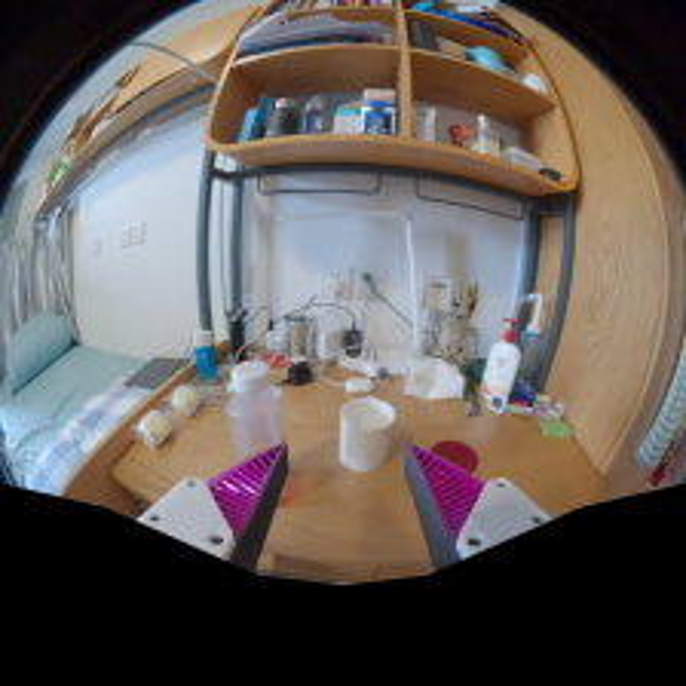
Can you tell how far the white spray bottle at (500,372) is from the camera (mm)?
about 507mm
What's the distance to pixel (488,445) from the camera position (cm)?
about 40.4cm
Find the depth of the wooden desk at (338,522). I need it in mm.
about 278mm
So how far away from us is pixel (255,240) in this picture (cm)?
about 69.8cm
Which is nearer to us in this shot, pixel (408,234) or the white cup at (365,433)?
the white cup at (365,433)
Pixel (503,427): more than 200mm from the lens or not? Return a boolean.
true
